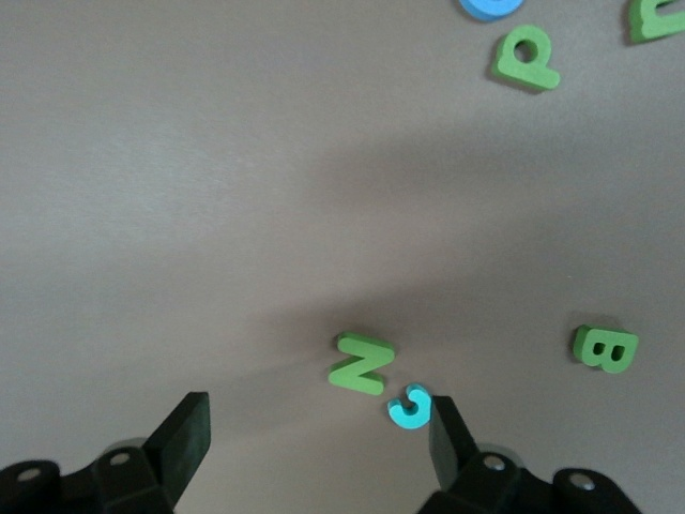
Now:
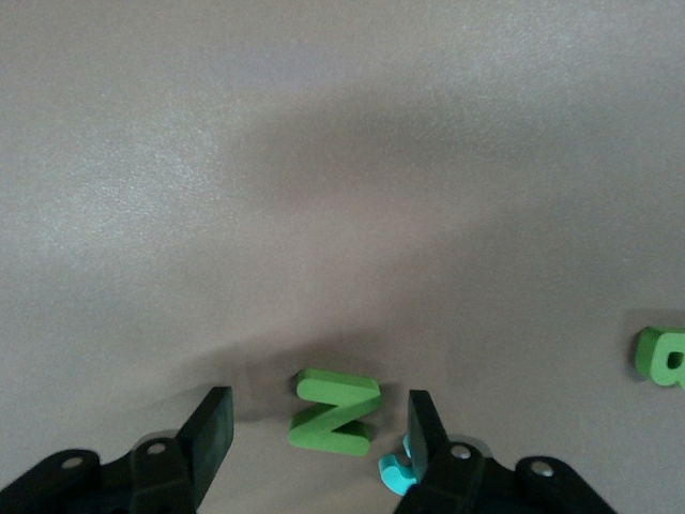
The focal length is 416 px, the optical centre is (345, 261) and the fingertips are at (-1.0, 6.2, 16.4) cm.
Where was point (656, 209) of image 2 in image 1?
[598, 237]
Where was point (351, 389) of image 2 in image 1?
[375, 347]
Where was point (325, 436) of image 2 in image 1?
[354, 378]
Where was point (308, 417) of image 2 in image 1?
[343, 364]
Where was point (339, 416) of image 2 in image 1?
[365, 365]
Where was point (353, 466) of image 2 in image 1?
[370, 402]
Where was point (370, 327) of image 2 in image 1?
[391, 305]
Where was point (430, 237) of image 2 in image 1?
[441, 240]
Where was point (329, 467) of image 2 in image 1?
[353, 402]
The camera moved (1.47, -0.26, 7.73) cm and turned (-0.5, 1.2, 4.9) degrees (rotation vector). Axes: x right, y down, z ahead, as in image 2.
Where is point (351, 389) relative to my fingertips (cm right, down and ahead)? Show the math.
Same point in image 1: (375, 347)
Lens distortion: small
With the camera's turn undone = (375, 347) rotated by (0.5, -1.2, -4.9) degrees = (373, 341)
Parallax in y = 341 − 389 = -48 px
Pixels from centre = 341 − 261 = 80 px
Depth = (focal length × move down − pixels from centre × move ahead) ÷ parallax = (416 × (-0.26) − 80 × 7.73) ÷ (-48) = (-108.16 − 618.4) ÷ (-48) = -726.56 ÷ (-48) = 15.1 cm
Right of the camera = (x − centre x) × depth ÷ focal length = (351 − 345) × 15.1 ÷ 416 = 0.2 cm
Down from the camera = (y − centre y) × depth ÷ focal length = (389 − 261) × 15.1 ÷ 416 = 4.6 cm
Offset = (right, down, depth) − fingertips = (0.2, 4.6, 15.1) − (-1.0, 6.2, 16.4) = (1.2, -1.6, -1.3) cm
Between the fingers? maybe
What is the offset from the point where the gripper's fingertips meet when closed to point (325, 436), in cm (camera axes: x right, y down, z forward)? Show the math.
Same point in image 1: (354, 378)
Lens distortion: small
With the camera's turn undone = (354, 378) rotated by (0.5, -1.2, -4.9) degrees = (355, 373)
Parallax in y = 373 − 436 = -63 px
Pixels from centre = 373 − 261 = 112 px
Depth = (focal length × move down − pixels from centre × move ahead) ÷ parallax = (416 × (-0.26) − 112 × 7.73) ÷ (-63) = (-108.16 − 865.76) ÷ (-63) = -973.92 ÷ (-63) = 15.5 cm
Right of the camera = (x − centre x) × depth ÷ focal length = (325 − 345) × 15.5 ÷ 416 = -0.7 cm
Down from the camera = (y − centre y) × depth ÷ focal length = (436 − 261) × 15.5 ÷ 416 = 6.5 cm
Offset = (right, down, depth) − fingertips = (-0.7, 6.5, 15.5) − (-1.0, 6.2, 16.4) = (0.3, 0.3, -0.9) cm
Between the fingers? yes
